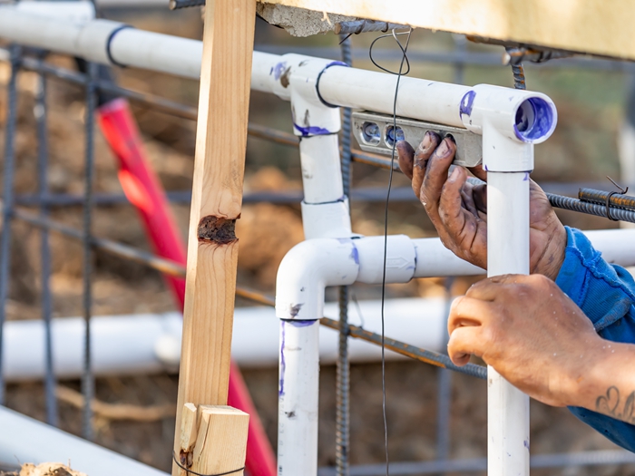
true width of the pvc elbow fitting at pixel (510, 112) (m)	0.05
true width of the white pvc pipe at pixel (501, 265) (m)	0.05
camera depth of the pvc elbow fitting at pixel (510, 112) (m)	1.26
